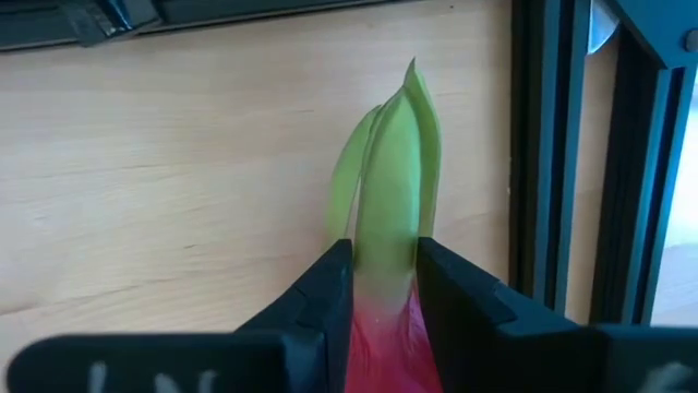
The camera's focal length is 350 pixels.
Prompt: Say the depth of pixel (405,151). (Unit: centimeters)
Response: The camera is 11.4 cm from pixel (405,151).

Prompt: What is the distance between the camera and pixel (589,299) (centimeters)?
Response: That's 21.2 cm.

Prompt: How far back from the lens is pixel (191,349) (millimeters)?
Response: Its depth is about 34 mm.

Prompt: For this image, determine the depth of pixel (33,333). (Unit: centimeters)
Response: 15.1 cm from the camera.

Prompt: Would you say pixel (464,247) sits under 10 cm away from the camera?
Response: No

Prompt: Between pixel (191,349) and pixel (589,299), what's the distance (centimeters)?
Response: It's about 24.6 cm.

